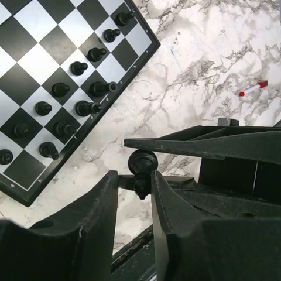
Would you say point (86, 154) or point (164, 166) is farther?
point (164, 166)

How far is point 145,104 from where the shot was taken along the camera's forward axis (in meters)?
0.39

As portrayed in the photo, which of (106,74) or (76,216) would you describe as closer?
(76,216)

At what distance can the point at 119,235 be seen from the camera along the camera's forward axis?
1.237 feet

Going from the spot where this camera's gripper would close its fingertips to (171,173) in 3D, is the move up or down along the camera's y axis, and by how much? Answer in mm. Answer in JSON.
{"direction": "down", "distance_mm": 36}

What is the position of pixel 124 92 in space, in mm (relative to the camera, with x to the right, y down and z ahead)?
(-22, -68, 362)

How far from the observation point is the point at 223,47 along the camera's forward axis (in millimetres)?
490

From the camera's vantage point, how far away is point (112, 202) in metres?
0.11

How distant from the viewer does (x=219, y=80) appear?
1.616ft

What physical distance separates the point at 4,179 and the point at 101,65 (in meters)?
0.17

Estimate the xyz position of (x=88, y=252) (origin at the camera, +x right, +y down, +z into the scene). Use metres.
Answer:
(-0.014, 0.030, 0.068)

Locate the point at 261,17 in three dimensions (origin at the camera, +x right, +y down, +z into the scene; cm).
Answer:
(27.4, -27.8, 56.7)

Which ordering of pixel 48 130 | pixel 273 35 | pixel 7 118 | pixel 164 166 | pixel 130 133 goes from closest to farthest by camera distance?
pixel 7 118 < pixel 48 130 < pixel 130 133 < pixel 164 166 < pixel 273 35

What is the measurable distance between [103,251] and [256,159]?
101 millimetres

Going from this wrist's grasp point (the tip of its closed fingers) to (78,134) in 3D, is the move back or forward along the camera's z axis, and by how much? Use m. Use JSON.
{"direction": "forward", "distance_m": 0.158}

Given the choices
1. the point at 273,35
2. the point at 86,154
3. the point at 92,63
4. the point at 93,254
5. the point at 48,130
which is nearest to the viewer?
the point at 93,254

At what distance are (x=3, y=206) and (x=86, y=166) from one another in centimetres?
10.5

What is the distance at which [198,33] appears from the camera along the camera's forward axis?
0.44 metres

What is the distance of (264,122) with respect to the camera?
61.4cm

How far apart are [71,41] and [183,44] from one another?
0.21 metres

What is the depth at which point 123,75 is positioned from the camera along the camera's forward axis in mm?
339

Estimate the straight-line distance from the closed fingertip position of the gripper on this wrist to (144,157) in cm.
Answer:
1.6

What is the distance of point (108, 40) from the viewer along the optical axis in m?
0.32

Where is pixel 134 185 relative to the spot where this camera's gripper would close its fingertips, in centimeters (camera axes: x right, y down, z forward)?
(0.0, 0.7, 0.5)

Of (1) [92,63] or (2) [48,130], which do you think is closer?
(2) [48,130]

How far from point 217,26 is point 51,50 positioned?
0.33 m

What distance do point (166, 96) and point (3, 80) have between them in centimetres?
23.8
